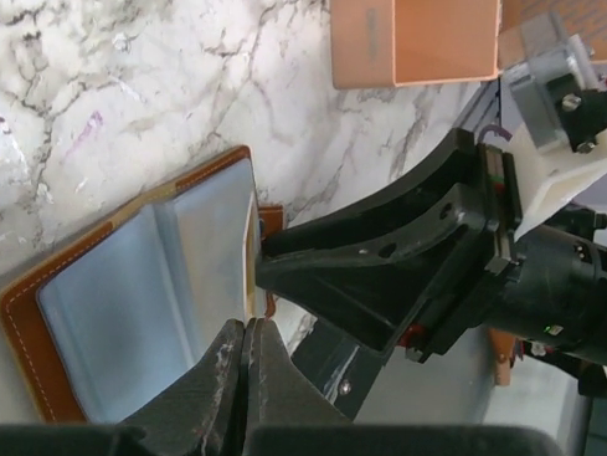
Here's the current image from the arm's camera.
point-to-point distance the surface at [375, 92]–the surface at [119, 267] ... 27.7 centimetres
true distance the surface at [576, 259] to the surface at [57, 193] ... 22.3 centimetres
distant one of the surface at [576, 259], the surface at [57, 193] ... the surface at [576, 259]
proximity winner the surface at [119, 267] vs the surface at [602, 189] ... the surface at [119, 267]
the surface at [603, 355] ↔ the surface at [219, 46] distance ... 23.3 centimetres
